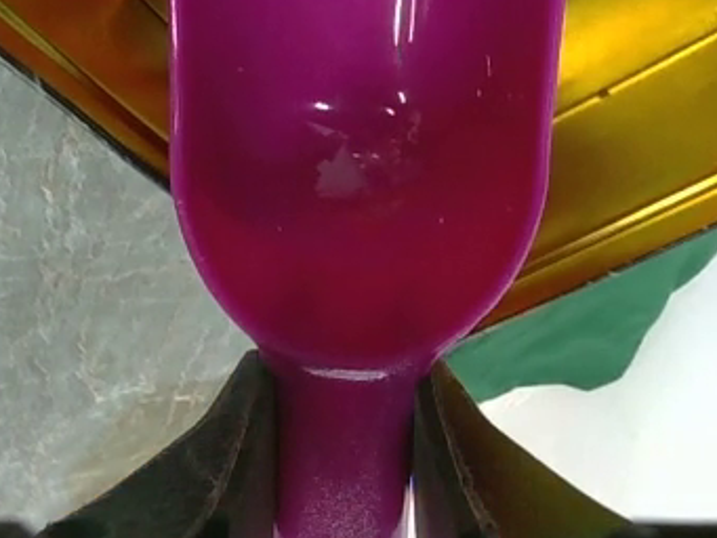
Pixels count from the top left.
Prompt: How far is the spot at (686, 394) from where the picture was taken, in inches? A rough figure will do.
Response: 22 inches

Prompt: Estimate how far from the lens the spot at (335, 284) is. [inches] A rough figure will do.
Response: 5 inches

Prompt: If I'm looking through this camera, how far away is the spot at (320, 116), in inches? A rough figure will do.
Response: 4 inches

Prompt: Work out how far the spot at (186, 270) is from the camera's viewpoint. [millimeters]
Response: 297 millimeters

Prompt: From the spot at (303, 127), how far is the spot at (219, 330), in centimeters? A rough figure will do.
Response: 24 centimeters

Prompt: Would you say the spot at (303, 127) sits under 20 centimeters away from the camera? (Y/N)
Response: Y

